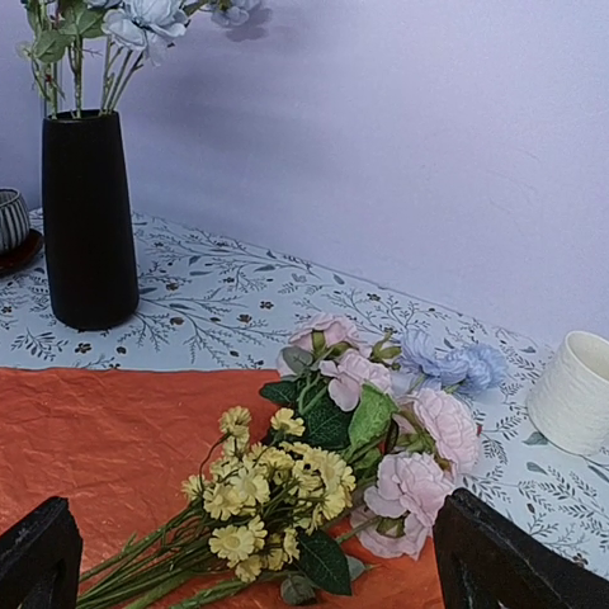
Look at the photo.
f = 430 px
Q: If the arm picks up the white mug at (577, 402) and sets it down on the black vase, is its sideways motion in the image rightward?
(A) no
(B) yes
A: A
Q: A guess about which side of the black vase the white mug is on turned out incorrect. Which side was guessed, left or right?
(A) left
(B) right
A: A
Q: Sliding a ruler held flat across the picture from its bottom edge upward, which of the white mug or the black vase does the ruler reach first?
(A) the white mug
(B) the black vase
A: A
